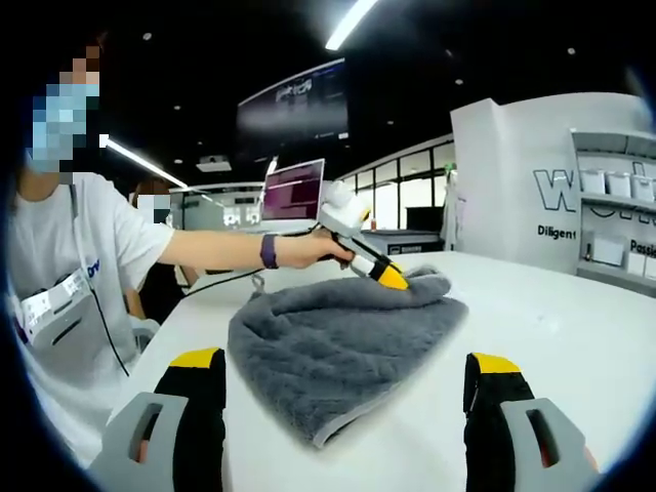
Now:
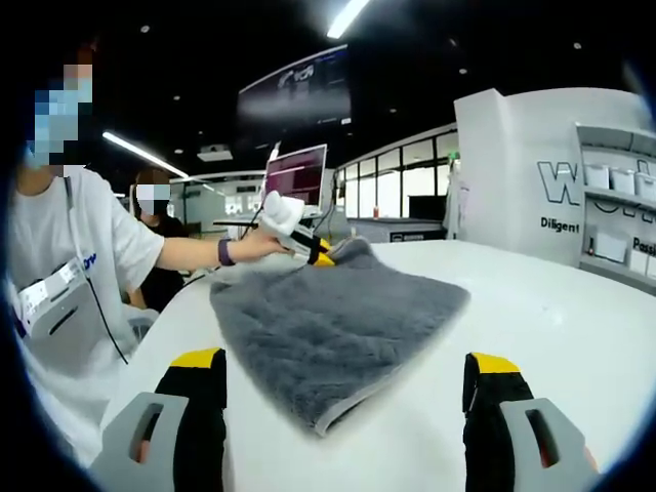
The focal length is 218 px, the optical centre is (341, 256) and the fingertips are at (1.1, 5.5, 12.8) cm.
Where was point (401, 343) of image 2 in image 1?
[400, 360]
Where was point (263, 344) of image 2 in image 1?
[265, 357]
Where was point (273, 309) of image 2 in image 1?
[274, 325]
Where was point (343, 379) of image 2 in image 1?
[342, 395]
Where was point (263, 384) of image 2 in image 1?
[264, 397]
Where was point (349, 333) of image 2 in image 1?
[348, 350]
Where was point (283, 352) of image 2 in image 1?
[284, 365]
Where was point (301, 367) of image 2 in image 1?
[301, 382]
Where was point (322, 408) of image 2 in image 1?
[320, 423]
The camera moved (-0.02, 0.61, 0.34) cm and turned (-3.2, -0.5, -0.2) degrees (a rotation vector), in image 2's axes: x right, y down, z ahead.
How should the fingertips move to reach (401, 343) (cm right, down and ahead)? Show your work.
Match in image 1: (400, 360)
Lens distortion: too large to triangulate
Depth by eye ≈ 20.2 cm
Right of the camera ≈ 6.1 cm
Down from the camera ≈ 8.9 cm
Offset = (right, down, depth) - fingertips = (6.1, 8.9, 20.2) - (1.1, 5.5, 12.8) = (5.0, 3.4, 7.4) cm
Between the fingers? no
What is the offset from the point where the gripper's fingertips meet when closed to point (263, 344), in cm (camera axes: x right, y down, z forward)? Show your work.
Match in image 1: (265, 357)
Lens distortion: too large to triangulate
Depth by eye ≈ 19.6 cm
Right of the camera ≈ -7.8 cm
Down from the camera ≈ 8.9 cm
Offset = (right, down, depth) - fingertips = (-7.8, 8.9, 19.6) - (1.1, 5.5, 12.8) = (-8.9, 3.4, 6.8) cm
Between the fingers? no
